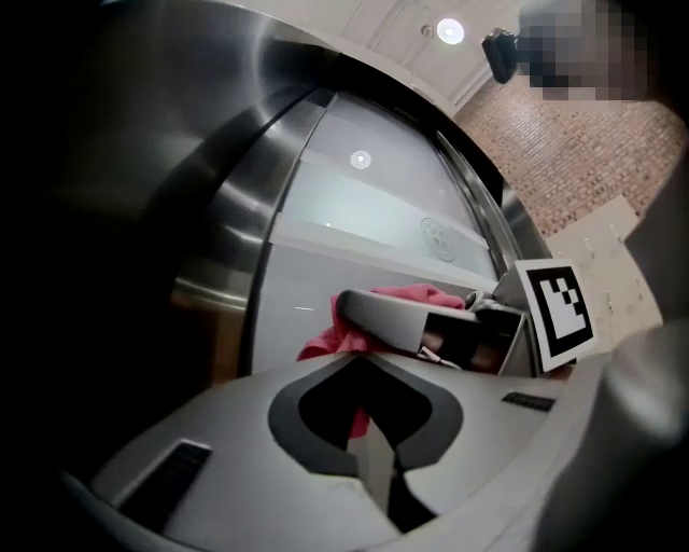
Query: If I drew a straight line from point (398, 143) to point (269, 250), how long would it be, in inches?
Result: ~27.4 inches.
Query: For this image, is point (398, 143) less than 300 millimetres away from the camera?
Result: Nope.
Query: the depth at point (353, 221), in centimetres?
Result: ~26.6 centimetres.
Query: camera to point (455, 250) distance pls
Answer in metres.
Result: ~0.406 metres.
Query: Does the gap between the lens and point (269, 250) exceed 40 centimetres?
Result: Nope.
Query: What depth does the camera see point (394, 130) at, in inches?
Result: ~24.5 inches.
